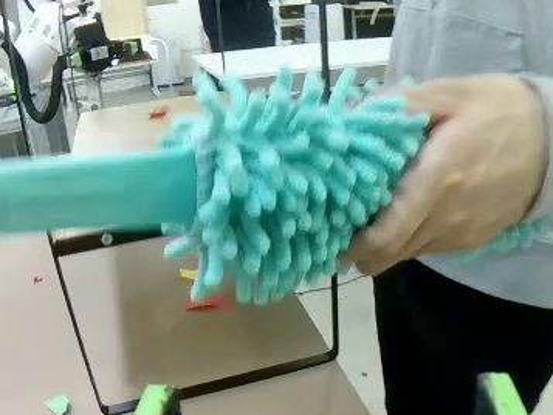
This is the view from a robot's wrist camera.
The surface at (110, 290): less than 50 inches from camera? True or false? true
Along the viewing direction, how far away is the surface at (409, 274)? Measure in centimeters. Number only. 68.8
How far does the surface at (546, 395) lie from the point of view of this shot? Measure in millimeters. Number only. 1449
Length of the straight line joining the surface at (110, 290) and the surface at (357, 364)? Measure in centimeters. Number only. 120.9
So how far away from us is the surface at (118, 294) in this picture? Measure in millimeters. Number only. 600
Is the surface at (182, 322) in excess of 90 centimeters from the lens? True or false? false
